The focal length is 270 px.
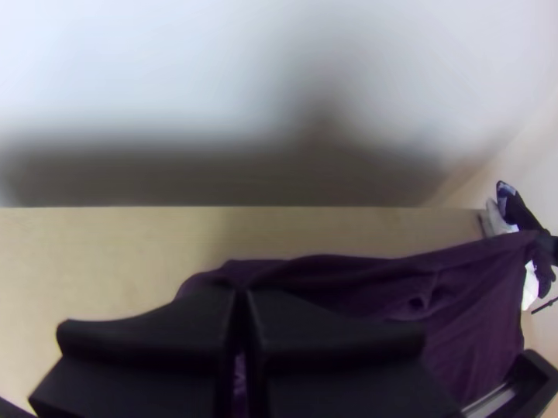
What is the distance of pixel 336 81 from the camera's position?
1.229 ft

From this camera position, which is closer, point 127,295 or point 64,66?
point 127,295

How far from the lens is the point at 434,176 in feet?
2.393

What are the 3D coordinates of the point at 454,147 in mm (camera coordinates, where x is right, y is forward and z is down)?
(503, 623, -171)

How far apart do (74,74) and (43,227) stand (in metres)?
0.223

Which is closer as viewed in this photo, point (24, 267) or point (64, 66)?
point (24, 267)

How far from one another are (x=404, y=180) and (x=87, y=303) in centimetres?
75.8

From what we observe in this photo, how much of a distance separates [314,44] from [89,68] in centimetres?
29.5

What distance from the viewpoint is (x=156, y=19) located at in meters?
0.222

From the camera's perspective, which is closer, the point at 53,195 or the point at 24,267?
the point at 24,267

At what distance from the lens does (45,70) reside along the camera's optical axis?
0.204 metres

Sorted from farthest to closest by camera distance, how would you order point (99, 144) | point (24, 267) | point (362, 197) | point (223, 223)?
point (362, 197) → point (99, 144) → point (223, 223) → point (24, 267)

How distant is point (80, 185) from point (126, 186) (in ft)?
0.299

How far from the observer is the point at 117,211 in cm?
18.0

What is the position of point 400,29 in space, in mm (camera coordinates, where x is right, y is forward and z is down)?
(194, 305, -266)

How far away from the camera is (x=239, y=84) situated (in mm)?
340

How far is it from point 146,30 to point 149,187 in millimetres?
298

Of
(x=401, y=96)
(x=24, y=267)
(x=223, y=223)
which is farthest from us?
(x=401, y=96)

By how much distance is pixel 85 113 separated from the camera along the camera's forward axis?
0.286 metres

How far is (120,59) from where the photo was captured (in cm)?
24.6

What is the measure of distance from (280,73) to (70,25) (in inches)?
11.21

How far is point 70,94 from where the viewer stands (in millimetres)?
251

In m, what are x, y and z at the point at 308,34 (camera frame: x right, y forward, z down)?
(0.047, 0.296, -0.228)
